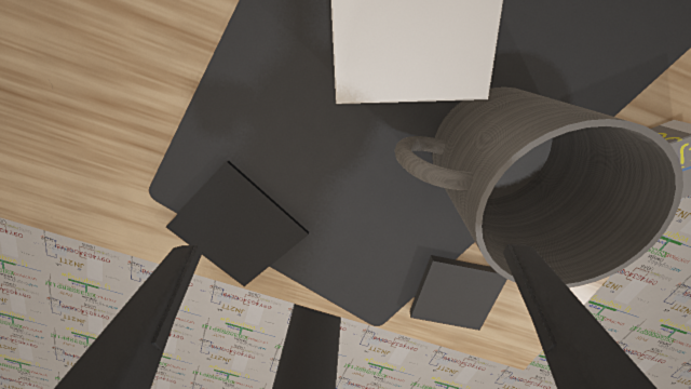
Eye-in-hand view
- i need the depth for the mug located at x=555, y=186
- 227 millimetres or so.
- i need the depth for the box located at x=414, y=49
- 148 millimetres or so.
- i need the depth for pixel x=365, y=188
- 267 millimetres or so.
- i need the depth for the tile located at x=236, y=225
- 284 millimetres or so.
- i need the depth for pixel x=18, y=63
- 238 millimetres or so.
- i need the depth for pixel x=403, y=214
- 276 millimetres or so.
